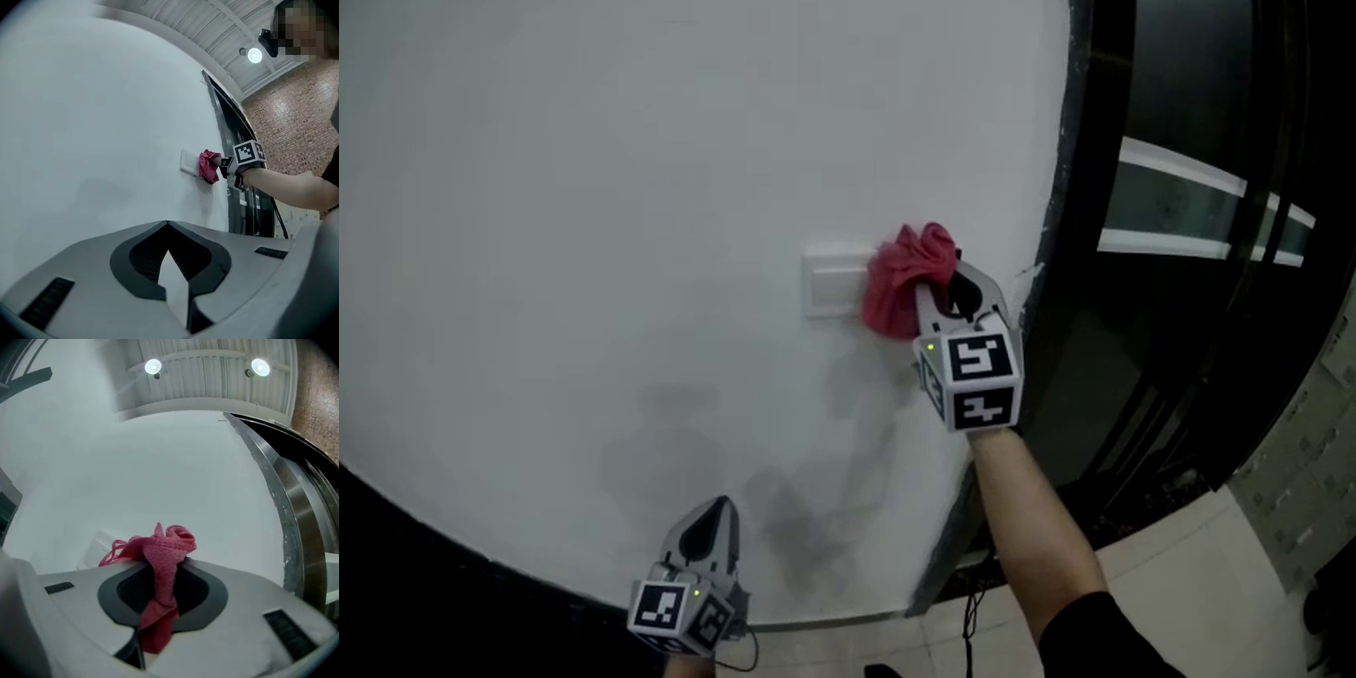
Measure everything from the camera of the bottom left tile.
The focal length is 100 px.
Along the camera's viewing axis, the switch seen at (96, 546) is 13 cm out.
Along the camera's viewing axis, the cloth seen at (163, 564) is 8 cm out.
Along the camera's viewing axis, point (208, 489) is 18 cm out.
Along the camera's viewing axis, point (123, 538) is 14 cm out.
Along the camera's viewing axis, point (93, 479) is 26 cm out.
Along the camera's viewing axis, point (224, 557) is 11 cm out.
